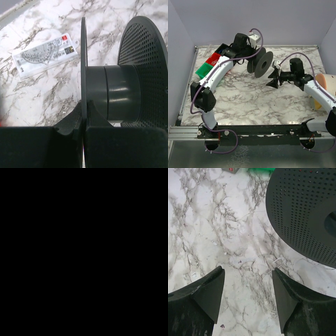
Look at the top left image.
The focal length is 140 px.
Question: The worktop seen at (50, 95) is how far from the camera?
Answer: Looking through the camera, the worktop seen at (50, 95) is about 39.4 cm away.

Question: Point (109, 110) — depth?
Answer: The distance from the camera to point (109, 110) comes out to 15.8 cm.

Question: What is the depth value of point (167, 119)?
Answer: Judging by eye, point (167, 119) is 10.7 cm from the camera.

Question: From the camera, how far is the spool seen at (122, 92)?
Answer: The camera sees the spool seen at (122, 92) at a depth of 15.7 cm.

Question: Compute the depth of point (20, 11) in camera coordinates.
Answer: The camera is separated from point (20, 11) by 43.2 cm.

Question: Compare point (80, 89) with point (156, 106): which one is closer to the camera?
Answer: Point (80, 89) and point (156, 106) differ in depth, and the closer of them is point (156, 106).

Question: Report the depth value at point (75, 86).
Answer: From where the picture was taken, point (75, 86) is about 40.0 cm away.

